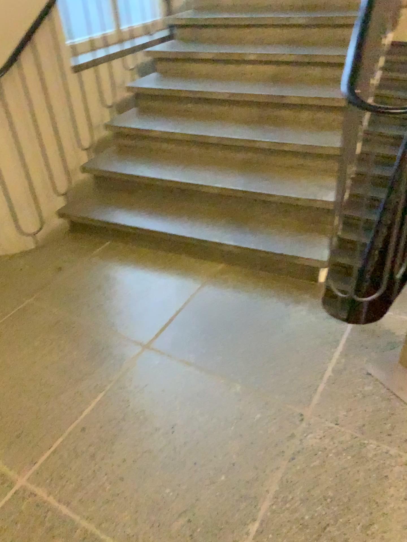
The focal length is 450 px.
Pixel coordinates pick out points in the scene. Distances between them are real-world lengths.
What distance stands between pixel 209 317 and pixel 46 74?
188cm

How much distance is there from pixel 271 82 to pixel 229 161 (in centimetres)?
67

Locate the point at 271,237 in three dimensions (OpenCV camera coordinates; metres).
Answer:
(0.35, -0.14, 2.31)

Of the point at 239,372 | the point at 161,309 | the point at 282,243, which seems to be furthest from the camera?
the point at 282,243

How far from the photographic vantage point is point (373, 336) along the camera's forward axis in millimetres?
1882

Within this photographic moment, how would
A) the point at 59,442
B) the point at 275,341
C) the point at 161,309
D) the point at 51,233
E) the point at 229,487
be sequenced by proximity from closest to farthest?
1. the point at 229,487
2. the point at 59,442
3. the point at 275,341
4. the point at 161,309
5. the point at 51,233

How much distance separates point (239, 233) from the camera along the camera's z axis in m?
2.35

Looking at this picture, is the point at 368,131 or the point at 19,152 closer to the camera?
the point at 368,131

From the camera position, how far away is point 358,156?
1776mm

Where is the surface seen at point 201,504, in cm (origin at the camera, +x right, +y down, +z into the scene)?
(0, 73, 136)

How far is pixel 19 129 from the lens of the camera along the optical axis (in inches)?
105

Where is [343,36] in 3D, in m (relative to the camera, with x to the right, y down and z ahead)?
(0.88, -1.43, 2.79)

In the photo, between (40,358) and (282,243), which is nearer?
(40,358)

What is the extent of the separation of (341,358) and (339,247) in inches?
20.7

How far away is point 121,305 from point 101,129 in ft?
5.46

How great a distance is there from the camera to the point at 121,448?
1521mm

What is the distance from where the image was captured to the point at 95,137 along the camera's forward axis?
128 inches

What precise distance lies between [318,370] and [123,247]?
1.32m

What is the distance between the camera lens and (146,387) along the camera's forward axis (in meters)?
1.73

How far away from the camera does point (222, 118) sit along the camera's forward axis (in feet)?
9.41

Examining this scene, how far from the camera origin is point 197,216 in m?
2.50

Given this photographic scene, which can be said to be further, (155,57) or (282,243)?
(155,57)

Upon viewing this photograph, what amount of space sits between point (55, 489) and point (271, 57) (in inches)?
109
